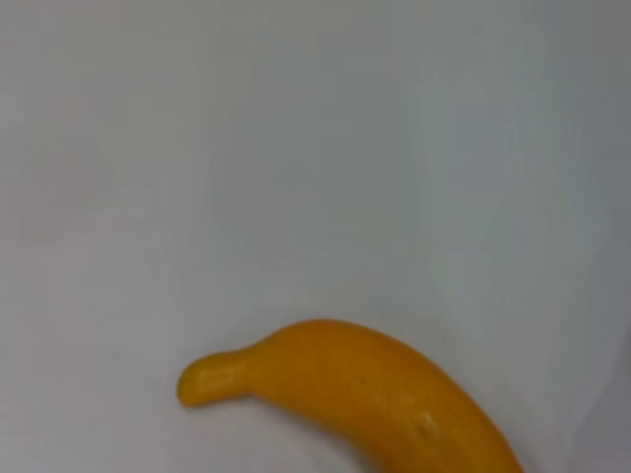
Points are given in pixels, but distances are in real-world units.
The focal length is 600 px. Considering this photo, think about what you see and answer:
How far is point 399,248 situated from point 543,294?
59mm

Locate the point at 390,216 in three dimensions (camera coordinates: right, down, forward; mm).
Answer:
(35, -10, 255)

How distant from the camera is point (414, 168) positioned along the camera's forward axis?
265 mm

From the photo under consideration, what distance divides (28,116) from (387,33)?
17.6cm

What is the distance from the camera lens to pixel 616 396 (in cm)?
22.1

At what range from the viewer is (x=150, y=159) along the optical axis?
0.880 feet

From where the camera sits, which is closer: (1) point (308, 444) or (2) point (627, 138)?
(1) point (308, 444)

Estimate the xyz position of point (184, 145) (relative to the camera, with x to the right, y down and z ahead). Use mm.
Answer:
(-56, -42, 272)

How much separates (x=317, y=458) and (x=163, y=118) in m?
0.164

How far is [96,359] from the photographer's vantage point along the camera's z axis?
22.8 centimetres

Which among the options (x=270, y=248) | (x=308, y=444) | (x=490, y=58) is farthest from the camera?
(x=490, y=58)

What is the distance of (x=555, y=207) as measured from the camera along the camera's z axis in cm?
25.6

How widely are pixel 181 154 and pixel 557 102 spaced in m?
0.174

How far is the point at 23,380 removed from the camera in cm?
22.4

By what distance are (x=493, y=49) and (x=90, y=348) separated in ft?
0.748

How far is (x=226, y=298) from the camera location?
23.8 centimetres

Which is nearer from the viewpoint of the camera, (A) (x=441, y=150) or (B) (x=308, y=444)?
(B) (x=308, y=444)

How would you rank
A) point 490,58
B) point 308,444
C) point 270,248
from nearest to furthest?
point 308,444
point 270,248
point 490,58

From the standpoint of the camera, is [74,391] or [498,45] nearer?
[74,391]

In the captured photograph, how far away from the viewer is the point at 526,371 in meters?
0.225

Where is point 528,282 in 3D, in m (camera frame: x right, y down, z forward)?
(0.088, 0.017, 0.241)

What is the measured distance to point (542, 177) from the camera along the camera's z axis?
263 millimetres

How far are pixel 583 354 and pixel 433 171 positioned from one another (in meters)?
0.095
